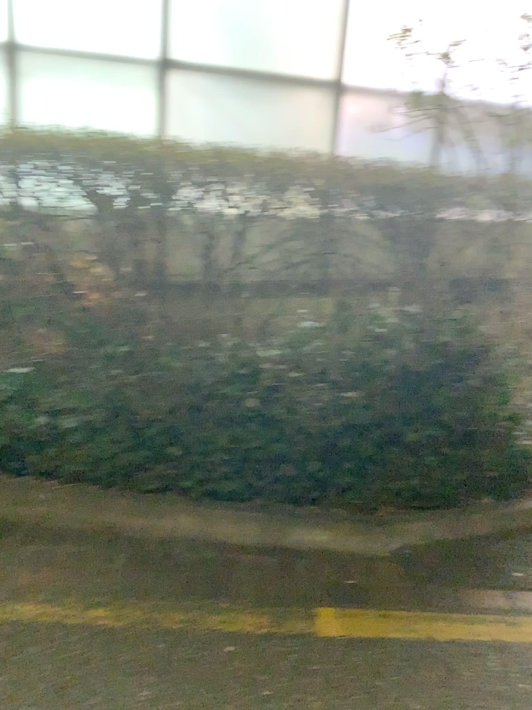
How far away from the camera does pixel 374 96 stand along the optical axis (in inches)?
142

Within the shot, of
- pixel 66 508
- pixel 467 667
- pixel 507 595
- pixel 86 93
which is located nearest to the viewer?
pixel 467 667

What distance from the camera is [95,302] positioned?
2.39m

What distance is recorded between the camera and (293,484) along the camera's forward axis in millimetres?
2607

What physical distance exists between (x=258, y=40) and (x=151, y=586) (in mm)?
2800

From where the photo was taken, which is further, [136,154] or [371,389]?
[371,389]

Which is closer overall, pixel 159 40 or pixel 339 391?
pixel 339 391

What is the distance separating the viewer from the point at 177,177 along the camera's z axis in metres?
2.17

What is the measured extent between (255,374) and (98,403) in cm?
67

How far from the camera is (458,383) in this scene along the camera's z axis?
2467mm

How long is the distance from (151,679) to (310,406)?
3.75ft

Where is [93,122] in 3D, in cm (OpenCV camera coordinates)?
(-89, -120, 318)

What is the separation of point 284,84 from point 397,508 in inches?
92.8

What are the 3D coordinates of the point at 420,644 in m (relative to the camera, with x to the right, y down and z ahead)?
(0.52, 0.98, 2.10)

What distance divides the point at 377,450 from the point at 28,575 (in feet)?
4.63

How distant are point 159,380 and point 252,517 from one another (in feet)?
2.29

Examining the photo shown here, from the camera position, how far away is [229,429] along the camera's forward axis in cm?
254

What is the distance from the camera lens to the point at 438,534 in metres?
2.63

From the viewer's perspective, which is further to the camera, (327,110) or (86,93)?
(327,110)

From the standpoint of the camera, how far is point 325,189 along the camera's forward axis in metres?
2.18

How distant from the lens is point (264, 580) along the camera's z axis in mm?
2316

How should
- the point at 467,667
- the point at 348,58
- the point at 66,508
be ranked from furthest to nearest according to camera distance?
the point at 348,58 > the point at 66,508 > the point at 467,667

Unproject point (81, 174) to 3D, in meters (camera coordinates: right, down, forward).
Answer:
(-0.65, -0.63, 2.16)
